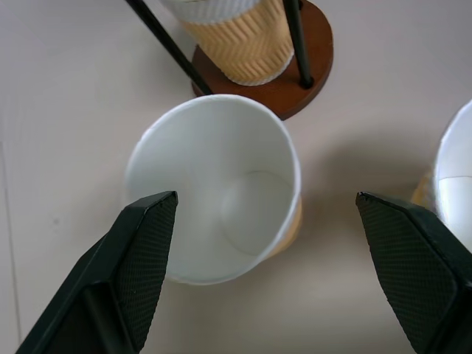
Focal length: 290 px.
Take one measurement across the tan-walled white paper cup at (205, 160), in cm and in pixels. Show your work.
Actual size ≈ 7.5 cm
Opposite edges: (177, 105), (257, 264)
Size in the image = √((257 - 177)² + (264 - 105)²) = 178 px
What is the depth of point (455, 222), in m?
0.155
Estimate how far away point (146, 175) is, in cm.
13.2
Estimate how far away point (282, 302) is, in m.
0.168
